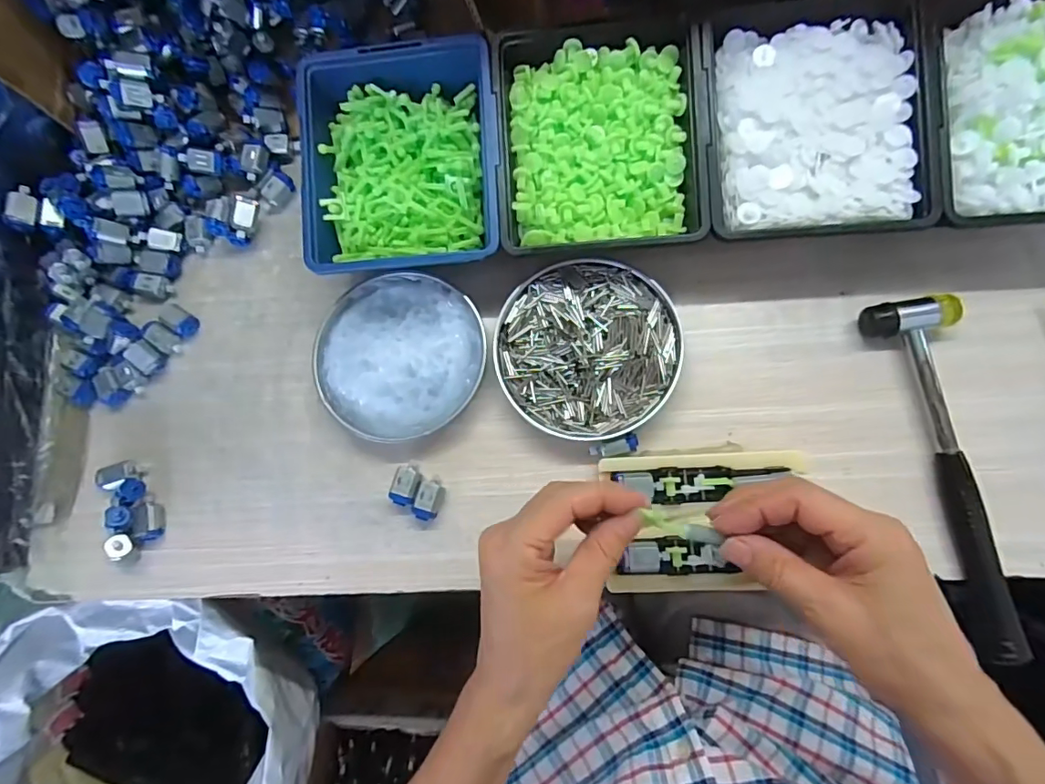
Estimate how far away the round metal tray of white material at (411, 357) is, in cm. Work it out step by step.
Edge pixels: (313, 357), (486, 357)
Real size ~ 13.3 cm
Size in pixels = 486 - 313 = 173 px
Focal length ~ 510 px
Depth = focal length * real size / size in pixels = 510 * 13.3 / 173 = 39.2 cm
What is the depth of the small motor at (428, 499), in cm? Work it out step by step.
Edge pixels: (436, 479), (421, 520)
Real size ~ 3.3 cm
Size in pixels = sqrt((436 - 421)**2 + (520 - 479)**2) = 44 px
Depth = focal length * real size / size in pixels = 510 * 3.3 / 44 = 38.2 cm
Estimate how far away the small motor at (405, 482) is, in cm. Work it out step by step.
Edge pixels: (413, 464), (398, 505)
Real size ~ 3.3 cm
Size in pixels = sqrt((413 - 398)**2 + (505 - 464)**2) = 44 px
Depth = focal length * real size / size in pixels = 510 * 3.3 / 44 = 38.2 cm
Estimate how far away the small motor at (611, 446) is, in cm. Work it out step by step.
Edge pixels: (590, 454), (638, 440)
Real size ~ 3.6 cm
Size in pixels = sqrt((638 - 590)**2 + (454 - 440)**2) = 50 px
Depth = focal length * real size / size in pixels = 510 * 3.6 / 50 = 36.7 cm
